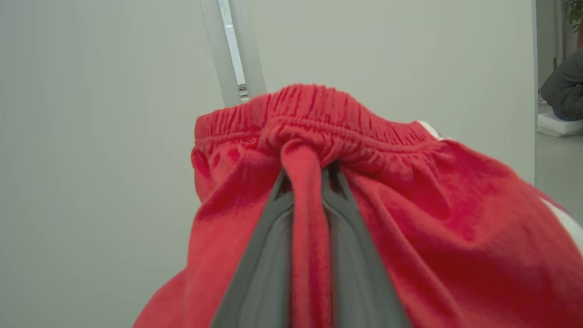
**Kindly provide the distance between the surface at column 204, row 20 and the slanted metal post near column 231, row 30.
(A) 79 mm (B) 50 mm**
B

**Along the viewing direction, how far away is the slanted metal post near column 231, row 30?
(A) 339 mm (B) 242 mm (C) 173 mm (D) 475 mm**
D

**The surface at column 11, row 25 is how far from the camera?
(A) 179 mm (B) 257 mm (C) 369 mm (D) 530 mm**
C

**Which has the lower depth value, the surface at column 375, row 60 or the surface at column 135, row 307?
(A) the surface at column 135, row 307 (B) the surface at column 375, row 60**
A

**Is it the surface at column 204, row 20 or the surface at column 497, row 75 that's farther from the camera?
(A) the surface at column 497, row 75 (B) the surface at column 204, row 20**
A

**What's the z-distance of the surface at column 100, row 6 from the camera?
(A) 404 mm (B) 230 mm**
A

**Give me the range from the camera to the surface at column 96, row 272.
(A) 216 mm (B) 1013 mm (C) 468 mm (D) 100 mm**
C

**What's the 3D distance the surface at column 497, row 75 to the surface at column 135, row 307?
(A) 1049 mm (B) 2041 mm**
A

